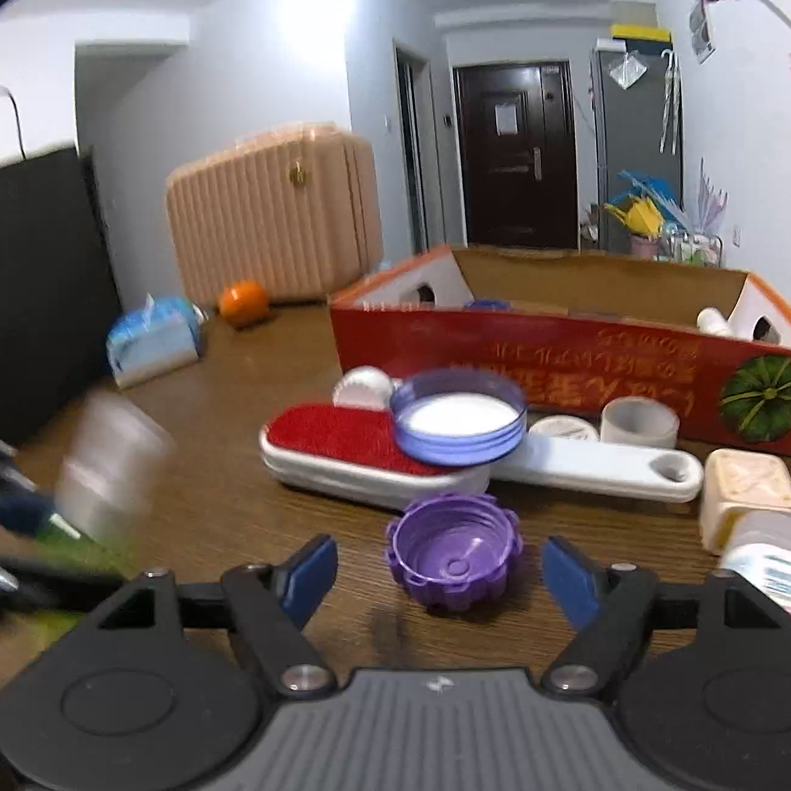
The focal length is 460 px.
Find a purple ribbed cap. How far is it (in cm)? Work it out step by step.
Pixel: (454, 550)
Endpoints: (386, 554), (522, 551)
Span in pixels = √((522 − 386)² + (554 − 551)²) = 136 px
Physical span ≈ 5.3 cm
Depth = focal length × physical span / span in pixels = 460 × 5.3 / 136 = 17.9 cm
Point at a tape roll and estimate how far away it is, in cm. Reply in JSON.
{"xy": [640, 423], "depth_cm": 23.7}
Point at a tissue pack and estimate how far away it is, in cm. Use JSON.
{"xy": [151, 343], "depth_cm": 42.2}
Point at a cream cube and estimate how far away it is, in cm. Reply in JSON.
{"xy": [747, 494], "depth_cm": 16.3}
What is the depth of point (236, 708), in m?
0.050
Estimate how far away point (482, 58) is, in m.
3.465
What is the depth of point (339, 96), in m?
2.179
